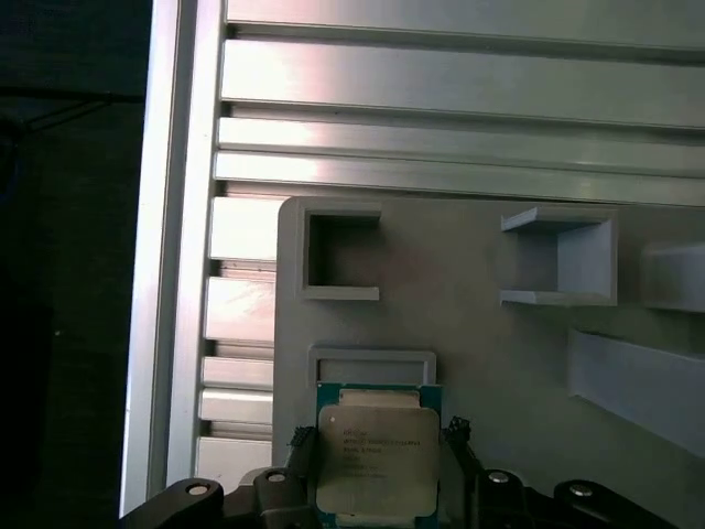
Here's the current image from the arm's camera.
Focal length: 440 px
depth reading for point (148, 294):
0.22 m
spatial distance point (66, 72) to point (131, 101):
0.22 m
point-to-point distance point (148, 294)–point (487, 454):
0.18 m
